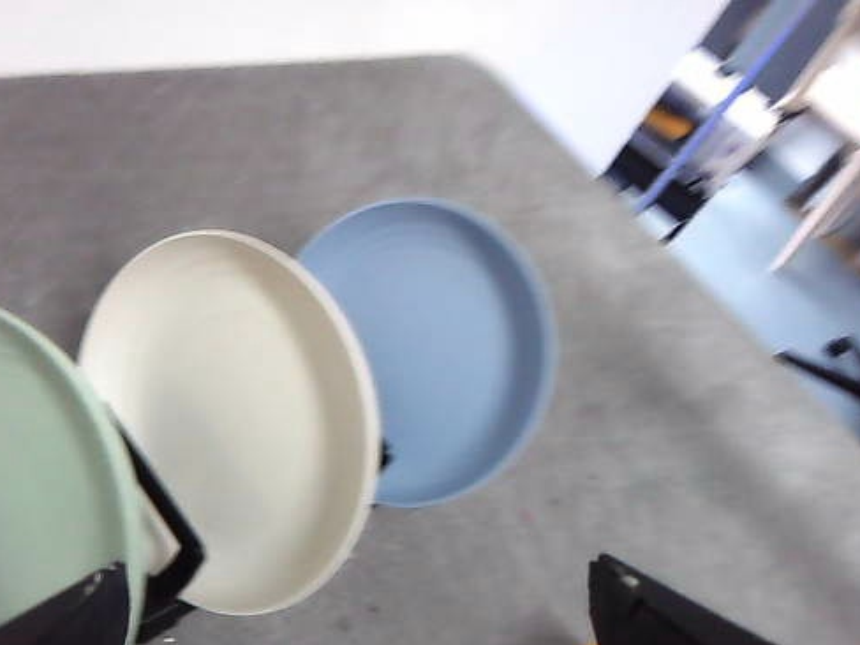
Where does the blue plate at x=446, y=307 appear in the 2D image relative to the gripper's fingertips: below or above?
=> Above.
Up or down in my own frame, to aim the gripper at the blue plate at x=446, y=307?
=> Down.
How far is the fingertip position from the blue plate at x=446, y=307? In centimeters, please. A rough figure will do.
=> 41 cm.
